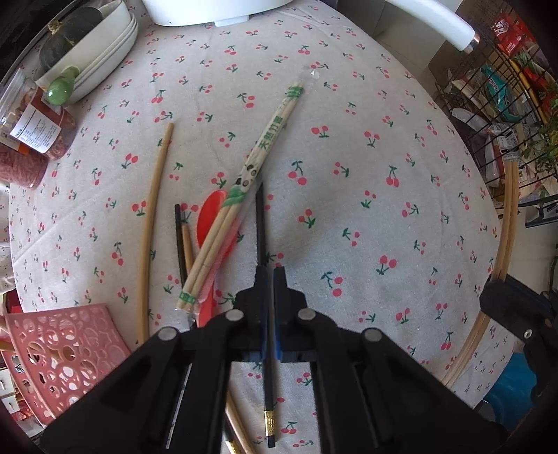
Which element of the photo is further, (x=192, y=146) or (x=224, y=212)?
(x=192, y=146)

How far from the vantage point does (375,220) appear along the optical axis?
0.453 ft

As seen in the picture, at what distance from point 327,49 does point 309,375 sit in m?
0.29

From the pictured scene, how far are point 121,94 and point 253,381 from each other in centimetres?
29.0

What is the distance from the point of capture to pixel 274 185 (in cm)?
14.3

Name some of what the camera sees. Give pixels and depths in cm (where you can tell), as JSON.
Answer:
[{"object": "pink perforated basket", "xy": [63, 353]}, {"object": "cherry-print tablecloth", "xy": [366, 217], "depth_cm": 13.9}, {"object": "long wooden chopstick", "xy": [151, 209], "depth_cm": 13.7}, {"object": "black chopstick", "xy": [260, 224], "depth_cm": 13.7}, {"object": "red spoon", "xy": [209, 224], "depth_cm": 12.9}]

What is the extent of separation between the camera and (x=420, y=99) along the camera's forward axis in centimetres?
15.8

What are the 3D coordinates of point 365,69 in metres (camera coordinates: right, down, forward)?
(0.098, -0.153, 0.163)

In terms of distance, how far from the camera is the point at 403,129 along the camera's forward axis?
0.15m

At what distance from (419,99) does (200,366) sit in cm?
26.9

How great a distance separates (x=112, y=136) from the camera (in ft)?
0.49

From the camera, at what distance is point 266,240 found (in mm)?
137

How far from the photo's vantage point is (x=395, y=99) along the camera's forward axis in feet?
0.52

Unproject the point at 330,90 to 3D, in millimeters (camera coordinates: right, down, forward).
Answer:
(53, -112, 158)

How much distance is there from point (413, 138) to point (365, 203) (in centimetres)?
8.6

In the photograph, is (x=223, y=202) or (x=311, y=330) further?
(x=223, y=202)

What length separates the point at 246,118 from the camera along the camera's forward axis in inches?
6.01

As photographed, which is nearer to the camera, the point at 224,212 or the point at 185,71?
the point at 224,212
